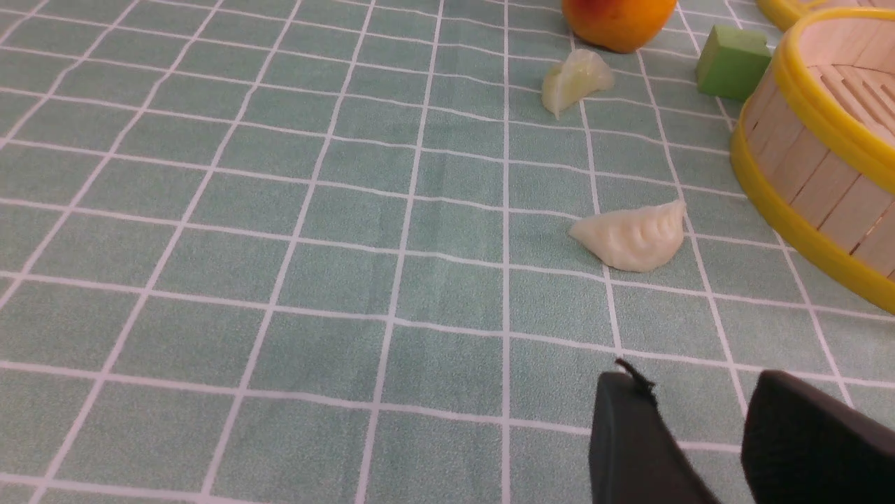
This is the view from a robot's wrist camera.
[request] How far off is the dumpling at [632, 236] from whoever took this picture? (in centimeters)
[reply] 29.2 cm.
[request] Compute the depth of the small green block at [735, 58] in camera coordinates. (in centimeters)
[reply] 40.1 cm.
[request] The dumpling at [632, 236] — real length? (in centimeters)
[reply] 4.7 cm.
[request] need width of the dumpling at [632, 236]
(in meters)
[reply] 0.030 m.
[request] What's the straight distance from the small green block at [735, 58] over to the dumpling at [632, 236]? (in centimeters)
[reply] 18.6 cm.
